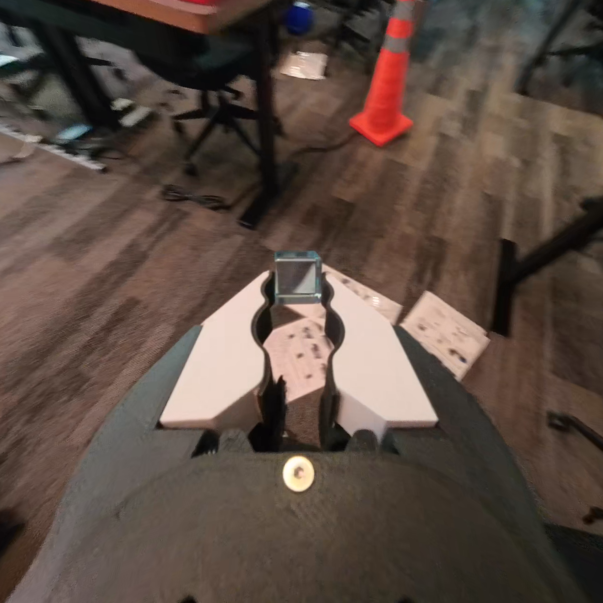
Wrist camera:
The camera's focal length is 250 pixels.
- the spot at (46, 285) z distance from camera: 1.07 m.
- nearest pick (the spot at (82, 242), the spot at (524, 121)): The spot at (82, 242).
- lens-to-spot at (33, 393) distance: 0.88 m.
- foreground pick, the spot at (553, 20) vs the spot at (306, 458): The spot at (306, 458).
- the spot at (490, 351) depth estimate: 1.07 m.
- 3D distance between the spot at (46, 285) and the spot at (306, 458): 1.48 m.
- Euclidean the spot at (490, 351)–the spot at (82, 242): 1.88 m.
